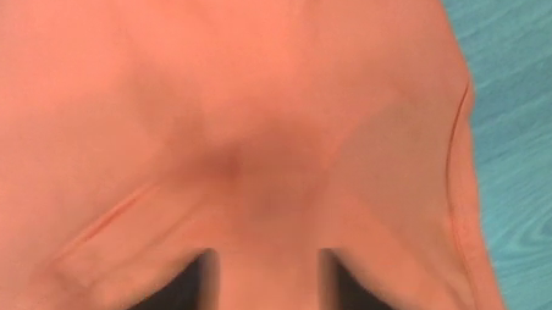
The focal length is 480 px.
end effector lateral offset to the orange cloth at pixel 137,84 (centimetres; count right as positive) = -5.6
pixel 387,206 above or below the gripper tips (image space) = above
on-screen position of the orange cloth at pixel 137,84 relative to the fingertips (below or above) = above
